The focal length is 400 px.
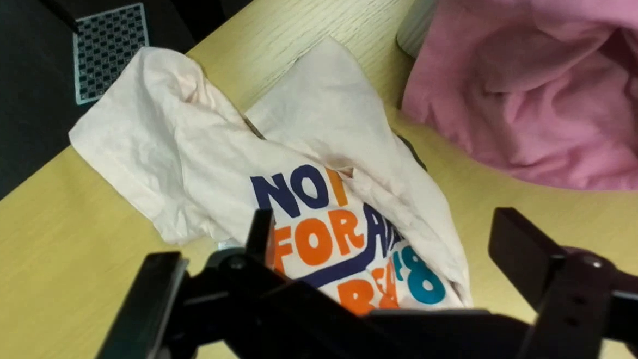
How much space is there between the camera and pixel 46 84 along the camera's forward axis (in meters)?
1.075

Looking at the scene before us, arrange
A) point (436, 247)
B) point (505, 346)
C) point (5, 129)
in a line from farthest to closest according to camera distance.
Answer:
point (5, 129) > point (436, 247) > point (505, 346)

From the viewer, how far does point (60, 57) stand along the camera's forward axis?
3.542ft

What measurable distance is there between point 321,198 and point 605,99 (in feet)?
0.648

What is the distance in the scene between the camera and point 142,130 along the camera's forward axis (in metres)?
0.372

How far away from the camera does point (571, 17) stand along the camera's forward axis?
193 millimetres

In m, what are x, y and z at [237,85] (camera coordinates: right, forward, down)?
(-0.078, 0.380, -0.089)

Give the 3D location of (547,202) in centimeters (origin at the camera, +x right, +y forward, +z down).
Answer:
(22.5, 39.6, 2.2)

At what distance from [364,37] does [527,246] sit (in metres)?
0.305

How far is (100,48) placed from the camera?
1.064 meters

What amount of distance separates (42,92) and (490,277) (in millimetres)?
1188

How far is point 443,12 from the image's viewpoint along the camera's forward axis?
10.60 inches

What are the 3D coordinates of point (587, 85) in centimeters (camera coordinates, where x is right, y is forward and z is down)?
(15.9, 23.9, -5.6)

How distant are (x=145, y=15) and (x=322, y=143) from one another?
3.200ft

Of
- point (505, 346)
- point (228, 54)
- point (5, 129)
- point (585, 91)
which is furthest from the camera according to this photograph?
point (5, 129)

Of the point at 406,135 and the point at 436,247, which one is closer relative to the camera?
the point at 436,247

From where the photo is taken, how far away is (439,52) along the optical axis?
29.5 centimetres

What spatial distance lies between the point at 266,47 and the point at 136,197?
0.187 meters

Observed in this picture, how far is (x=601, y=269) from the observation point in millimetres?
106

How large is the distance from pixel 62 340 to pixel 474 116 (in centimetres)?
40.9

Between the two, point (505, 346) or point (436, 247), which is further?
point (436, 247)

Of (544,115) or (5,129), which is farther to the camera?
(5,129)

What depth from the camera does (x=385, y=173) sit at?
324 millimetres
